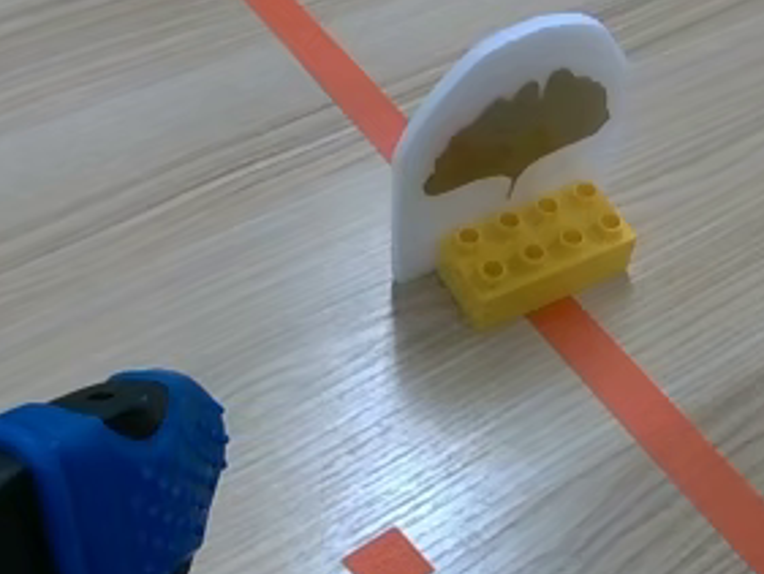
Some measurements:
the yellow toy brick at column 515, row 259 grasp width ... 3.5 cm
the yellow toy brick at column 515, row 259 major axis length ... 6.9 cm
